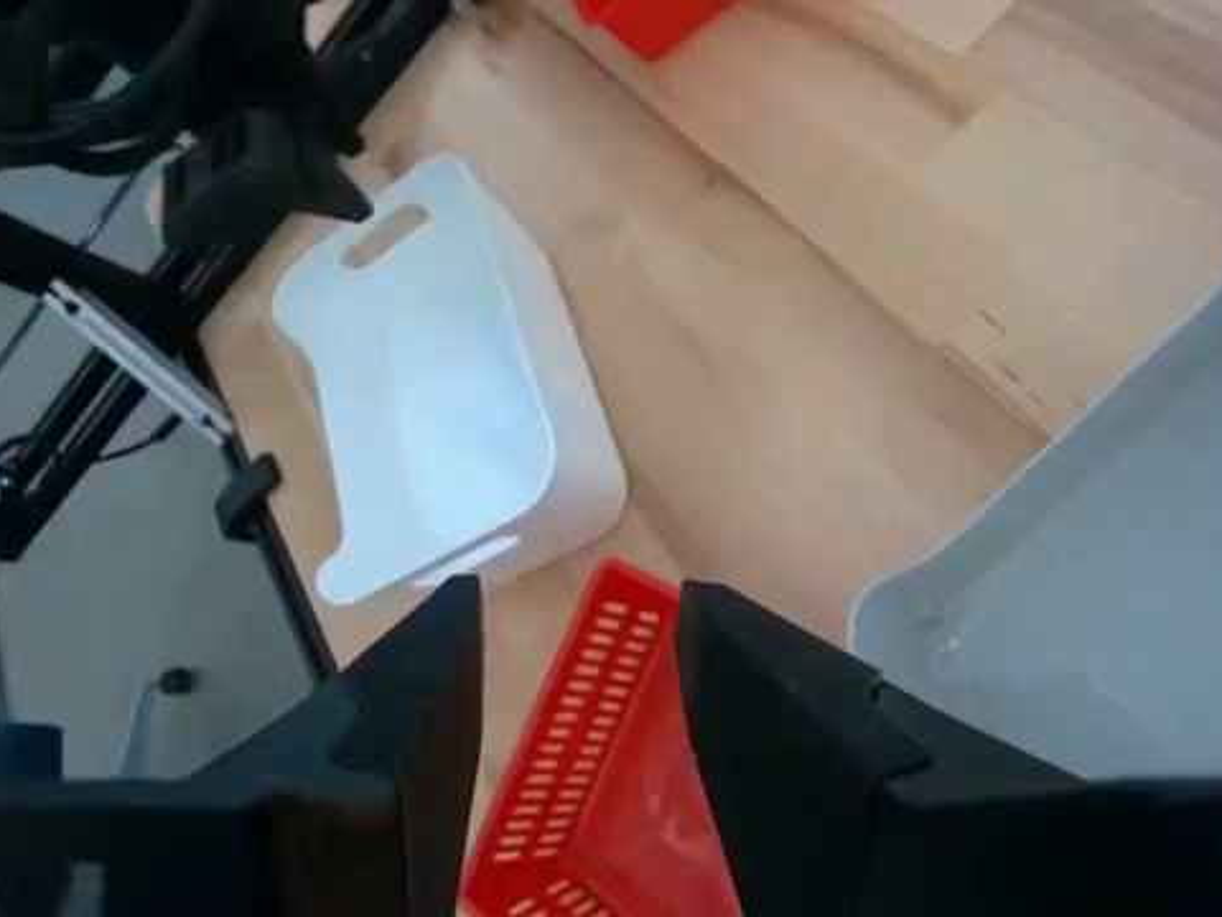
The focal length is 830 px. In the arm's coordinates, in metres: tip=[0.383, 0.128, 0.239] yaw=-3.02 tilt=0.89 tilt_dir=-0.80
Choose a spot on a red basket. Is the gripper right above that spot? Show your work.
Red basket: pixel (599, 844)
Spot straight below the gripper: (946, 684)
Gap right in the image ≈ -0.145 m
Gap up in the image ≈ -0.063 m
Image right, in the arm's axes = (cos(yaw), sin(yaw)) = (cos(-3.02), sin(-3.02)) = (-0.993, -0.121)
Image up, in the arm's axes = (-sin(yaw), cos(yaw)) = (0.121, -0.993)
Move = gap right × image right + gap up × image up = -0.145 × (-0.993, -0.121) + (-0.063) × (0.121, -0.993) = (0.136, 0.080) m
New position = tip + move = (0.383, 0.128) + (0.136, 0.080) = (0.519, 0.208) m
Distance to move = √(0.136² + 0.080²) = 0.158 m
Lined up (within 0.02 m)? 0.158 ≥ 0.02, so no
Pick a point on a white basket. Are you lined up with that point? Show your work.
White basket: pixel (474, 457)
Spot straight below the gripper: (946, 684)
Gap right in the image ≈ -0.213 m
Gap up in the image ≈ 0.125 m
Image right, in the arm's axes = (cos(yaw), sin(yaw)) = (cos(-3.02), sin(-3.02)) = (-0.993, -0.121)
Image up, in the arm's axes = (-sin(yaw), cos(yaw)) = (0.121, -0.993)
Move = gap right × image right + gap up × image up = -0.213 × (-0.993, -0.121) + 0.125 × (0.121, -0.993) = (0.227, -0.098) m
New position = tip + move = (0.383, 0.128) + (0.227, -0.098) = (0.610, 0.030) m
Distance to move = √(0.227² + (-0.098)²) = 0.247 m
Lined up (within 0.02 m)? 0.247 ≥ 0.02, so no
